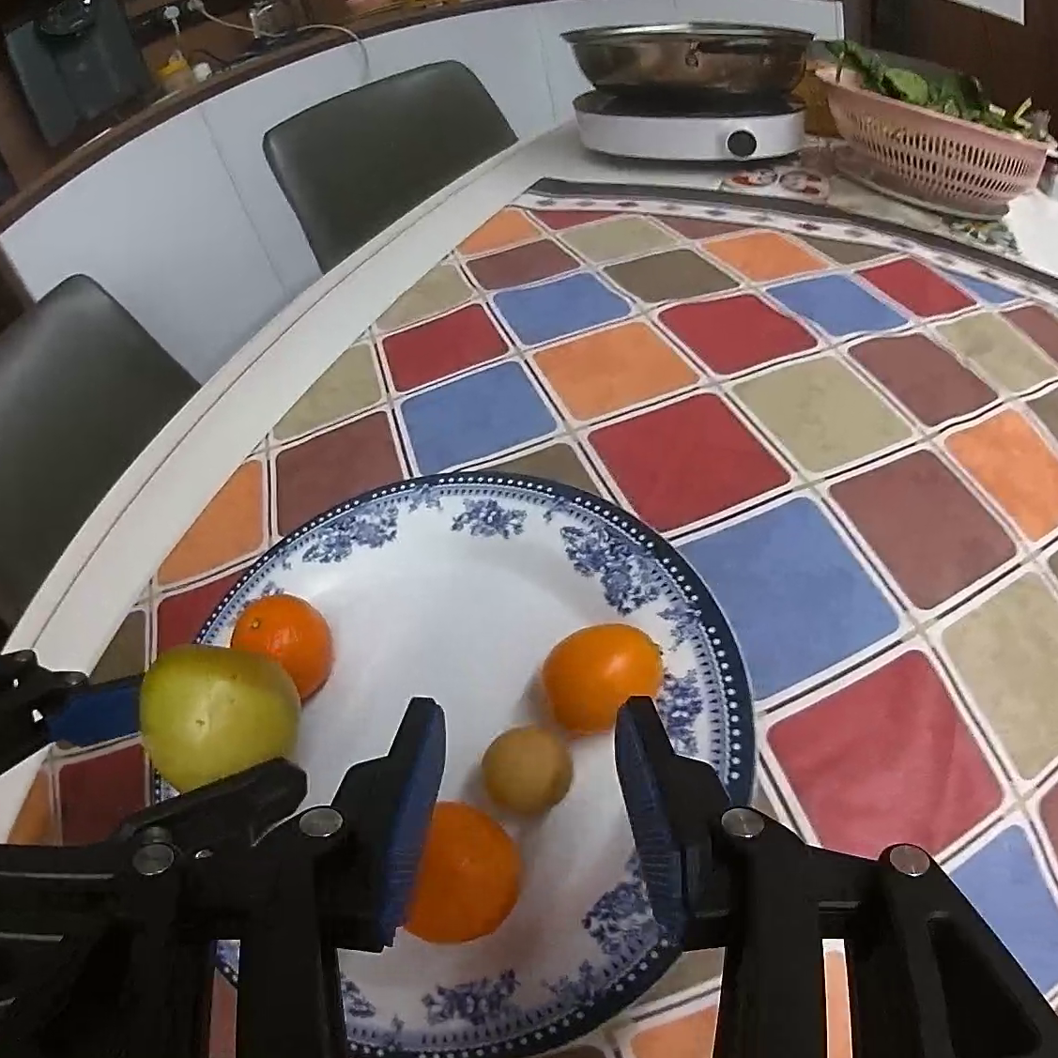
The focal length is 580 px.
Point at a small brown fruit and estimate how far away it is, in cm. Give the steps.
Position in the image: (527, 769)
Edges: (480, 776), (573, 768)
Apparent span = sqrt((573 - 480)^2 + (776 - 768)^2) = 93 px
Actual span ≈ 2.6 cm
Distance = focal length * actual span / apparent span = 580 * 2.6 / 93 = 16.2 cm
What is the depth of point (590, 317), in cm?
31.1
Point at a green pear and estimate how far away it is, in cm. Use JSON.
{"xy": [218, 725], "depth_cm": 12.8}
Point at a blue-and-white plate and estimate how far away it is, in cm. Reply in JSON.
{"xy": [426, 569], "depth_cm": 22.2}
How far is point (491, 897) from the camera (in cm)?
12.7
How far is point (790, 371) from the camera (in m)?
0.26
